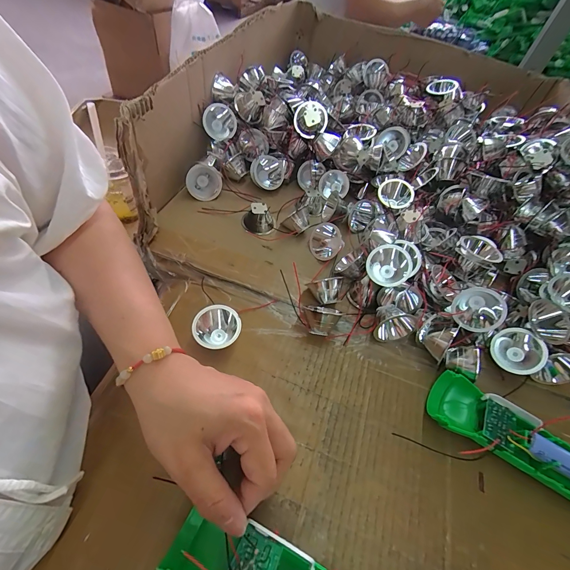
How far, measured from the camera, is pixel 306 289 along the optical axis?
0.33 metres

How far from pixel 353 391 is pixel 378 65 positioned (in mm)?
478

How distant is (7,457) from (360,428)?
0.24 metres

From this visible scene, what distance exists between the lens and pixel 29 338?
0.591 feet

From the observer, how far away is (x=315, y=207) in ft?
1.38

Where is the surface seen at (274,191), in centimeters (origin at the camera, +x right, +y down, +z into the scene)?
(-1.5, -13.0, 42.2)

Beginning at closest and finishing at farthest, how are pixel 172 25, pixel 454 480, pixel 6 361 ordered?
pixel 6 361 → pixel 454 480 → pixel 172 25

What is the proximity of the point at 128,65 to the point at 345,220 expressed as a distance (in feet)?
4.17

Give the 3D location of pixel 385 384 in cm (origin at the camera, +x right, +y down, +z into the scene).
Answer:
(9.6, 9.5, 28.9)

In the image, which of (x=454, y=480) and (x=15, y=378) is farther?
(x=454, y=480)

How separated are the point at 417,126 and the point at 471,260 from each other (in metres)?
0.23

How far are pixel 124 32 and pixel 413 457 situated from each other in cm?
152.3

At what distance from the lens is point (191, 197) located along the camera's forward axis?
38.4 centimetres

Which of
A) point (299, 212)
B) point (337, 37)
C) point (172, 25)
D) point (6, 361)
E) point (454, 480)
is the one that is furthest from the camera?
point (172, 25)

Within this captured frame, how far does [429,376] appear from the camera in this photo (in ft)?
0.96

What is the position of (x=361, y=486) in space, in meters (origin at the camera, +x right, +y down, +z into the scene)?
(0.059, 0.156, 0.236)

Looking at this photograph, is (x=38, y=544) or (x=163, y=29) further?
(x=163, y=29)

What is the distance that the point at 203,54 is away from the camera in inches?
13.22

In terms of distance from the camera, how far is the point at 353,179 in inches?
16.63

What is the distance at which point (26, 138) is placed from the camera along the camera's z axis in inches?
7.39

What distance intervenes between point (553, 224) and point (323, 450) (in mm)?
322

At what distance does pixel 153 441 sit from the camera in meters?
0.18
